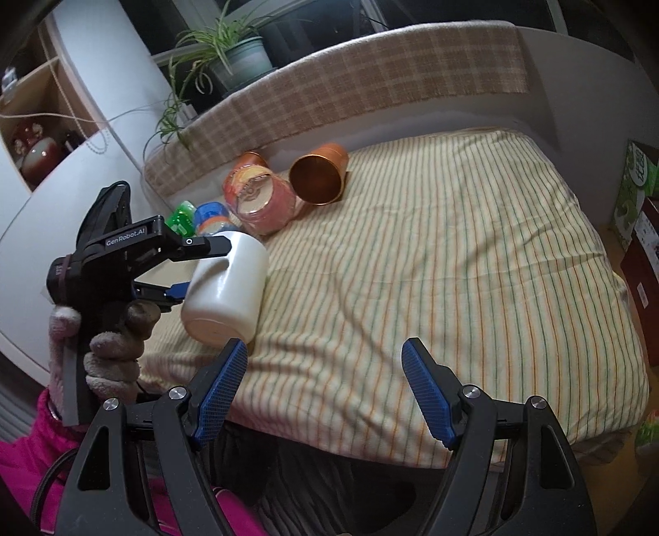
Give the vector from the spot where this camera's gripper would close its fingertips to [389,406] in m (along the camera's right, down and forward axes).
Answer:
(0.039, 0.046, 0.010)

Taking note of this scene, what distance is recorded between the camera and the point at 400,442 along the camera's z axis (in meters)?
0.123

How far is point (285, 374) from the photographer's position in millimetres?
187

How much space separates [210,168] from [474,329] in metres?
0.607

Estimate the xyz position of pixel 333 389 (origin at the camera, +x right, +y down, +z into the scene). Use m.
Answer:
(0.006, 0.080, 0.163)

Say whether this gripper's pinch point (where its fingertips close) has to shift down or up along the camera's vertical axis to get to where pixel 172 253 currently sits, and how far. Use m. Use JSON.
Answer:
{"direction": "up", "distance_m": 0.052}

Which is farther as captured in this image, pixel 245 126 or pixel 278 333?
pixel 245 126

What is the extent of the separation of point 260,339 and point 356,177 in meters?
0.253

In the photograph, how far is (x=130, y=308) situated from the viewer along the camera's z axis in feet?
0.525

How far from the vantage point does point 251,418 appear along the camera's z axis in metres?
0.189

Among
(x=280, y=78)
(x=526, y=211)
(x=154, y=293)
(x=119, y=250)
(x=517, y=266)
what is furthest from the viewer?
(x=280, y=78)

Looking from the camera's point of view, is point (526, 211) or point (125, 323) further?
point (526, 211)

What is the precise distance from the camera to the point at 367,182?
321mm

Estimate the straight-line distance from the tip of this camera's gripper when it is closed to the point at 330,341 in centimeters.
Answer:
6.3

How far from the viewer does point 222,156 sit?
492 mm

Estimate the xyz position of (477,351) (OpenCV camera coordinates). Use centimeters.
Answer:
(9.8, 5.0, 13.5)

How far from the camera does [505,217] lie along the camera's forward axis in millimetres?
186

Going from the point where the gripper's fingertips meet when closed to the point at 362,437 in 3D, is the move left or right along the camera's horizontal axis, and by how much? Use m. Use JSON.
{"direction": "right", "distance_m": 0.023}

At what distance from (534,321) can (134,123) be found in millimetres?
963

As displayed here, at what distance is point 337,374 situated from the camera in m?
0.171

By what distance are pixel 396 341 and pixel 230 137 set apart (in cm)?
50.2

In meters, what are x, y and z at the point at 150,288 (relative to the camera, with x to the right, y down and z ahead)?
(-0.179, 0.015, 0.214)

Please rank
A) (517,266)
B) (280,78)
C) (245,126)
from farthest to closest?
(245,126)
(280,78)
(517,266)

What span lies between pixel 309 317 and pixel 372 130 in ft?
1.131

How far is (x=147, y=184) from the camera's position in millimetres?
595

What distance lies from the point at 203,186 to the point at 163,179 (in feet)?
0.481

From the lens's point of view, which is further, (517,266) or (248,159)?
(248,159)
